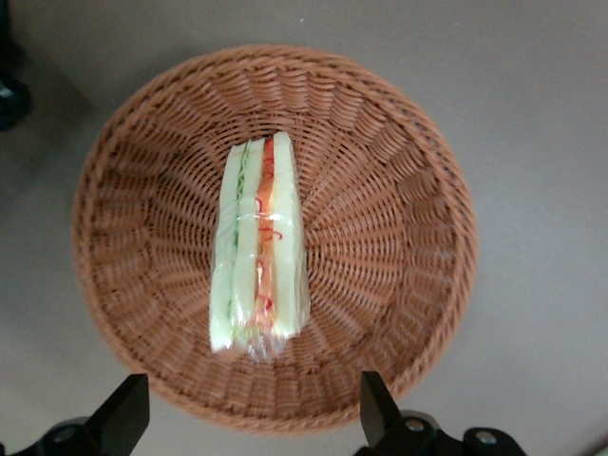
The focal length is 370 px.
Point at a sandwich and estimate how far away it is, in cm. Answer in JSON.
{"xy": [257, 253], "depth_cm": 21.1}
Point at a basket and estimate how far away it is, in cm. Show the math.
Location: (124, 170)
Edges: (99, 328), (448, 150)
Size in pixels = sqrt((448 - 99)**2 + (328 - 150)**2) = 392 px
Physical size ~ 28.8 cm
Distance from the camera = focal length * physical size / size in pixels = 370 * 28.8 / 392 = 27.2 cm
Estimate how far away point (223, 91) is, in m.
0.258
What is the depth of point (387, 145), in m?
0.267
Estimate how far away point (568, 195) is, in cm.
30.0
